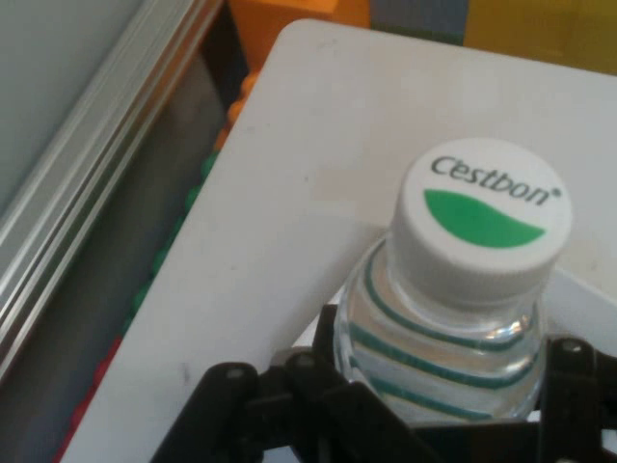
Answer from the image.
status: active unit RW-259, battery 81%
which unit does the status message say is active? RW-259
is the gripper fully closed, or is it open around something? open around a bottle
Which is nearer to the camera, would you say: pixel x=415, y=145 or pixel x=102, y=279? Pixel x=415, y=145
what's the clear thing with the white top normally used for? it's normally used for holding drinking water.
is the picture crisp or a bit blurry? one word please blurry
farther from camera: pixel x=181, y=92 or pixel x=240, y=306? Pixel x=181, y=92
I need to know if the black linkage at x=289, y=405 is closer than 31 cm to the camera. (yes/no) Yes
